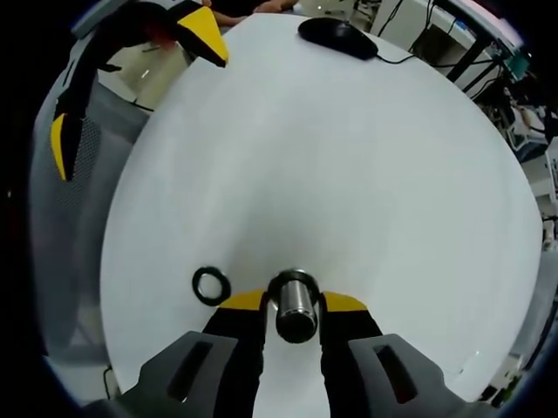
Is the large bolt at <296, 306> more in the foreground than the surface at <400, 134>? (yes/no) yes
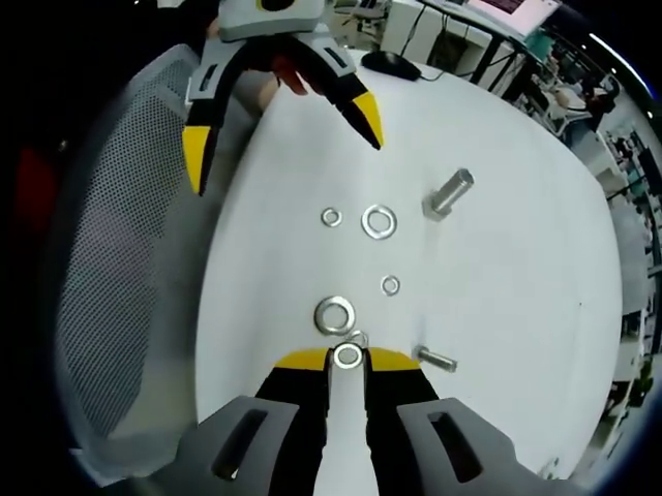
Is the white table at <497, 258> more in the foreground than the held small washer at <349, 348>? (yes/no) no
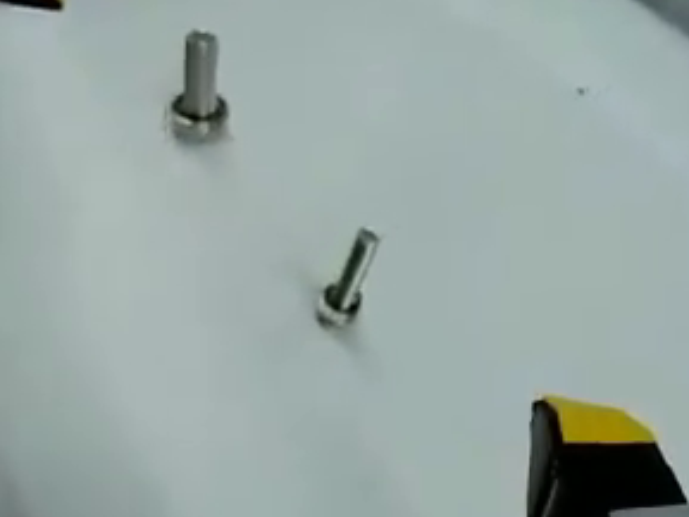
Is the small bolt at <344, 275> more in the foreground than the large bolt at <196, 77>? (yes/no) yes
